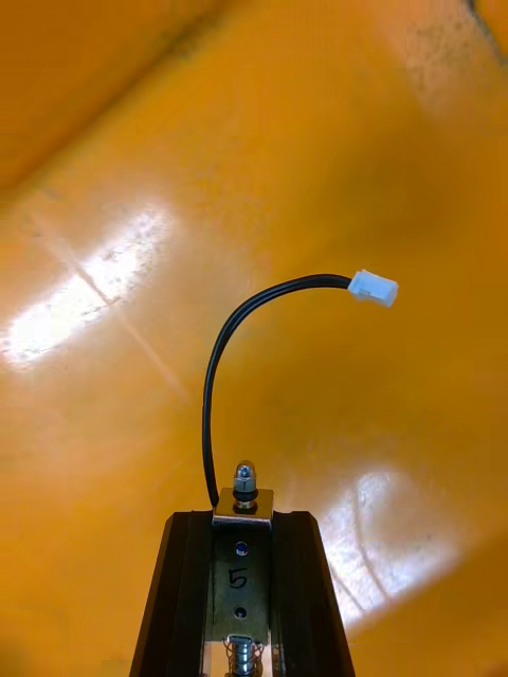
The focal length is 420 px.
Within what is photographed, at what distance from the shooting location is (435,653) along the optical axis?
17.2 centimetres

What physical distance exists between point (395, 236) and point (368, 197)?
16 mm

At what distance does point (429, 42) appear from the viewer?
0.431ft

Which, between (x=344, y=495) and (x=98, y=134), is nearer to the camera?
(x=98, y=134)

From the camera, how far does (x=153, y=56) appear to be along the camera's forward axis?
0.434 feet

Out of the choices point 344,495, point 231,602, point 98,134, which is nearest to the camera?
point 231,602

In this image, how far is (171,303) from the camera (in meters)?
0.148

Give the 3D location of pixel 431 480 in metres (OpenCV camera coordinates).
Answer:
(0.072, 0.059, 0.159)

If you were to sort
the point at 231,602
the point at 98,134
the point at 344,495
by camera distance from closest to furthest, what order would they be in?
the point at 231,602 < the point at 98,134 < the point at 344,495

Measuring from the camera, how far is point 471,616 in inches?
6.66

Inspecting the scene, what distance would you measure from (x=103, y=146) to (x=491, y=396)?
0.164 metres

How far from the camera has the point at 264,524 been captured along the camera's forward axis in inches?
3.73

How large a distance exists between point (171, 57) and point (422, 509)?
18.5 cm

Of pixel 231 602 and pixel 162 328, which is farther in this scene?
pixel 162 328

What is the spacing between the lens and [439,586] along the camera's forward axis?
0.547ft

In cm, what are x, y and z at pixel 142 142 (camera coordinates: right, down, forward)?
(-3.4, -6.2, 13.8)

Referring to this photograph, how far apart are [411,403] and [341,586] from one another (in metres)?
0.082

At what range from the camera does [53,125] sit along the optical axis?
0.447ft

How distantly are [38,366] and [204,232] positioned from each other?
0.257 ft

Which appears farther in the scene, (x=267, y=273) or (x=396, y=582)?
(x=396, y=582)

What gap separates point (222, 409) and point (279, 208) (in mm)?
75

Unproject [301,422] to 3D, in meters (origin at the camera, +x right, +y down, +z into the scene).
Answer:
(0.021, 0.035, 0.155)

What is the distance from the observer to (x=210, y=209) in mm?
142
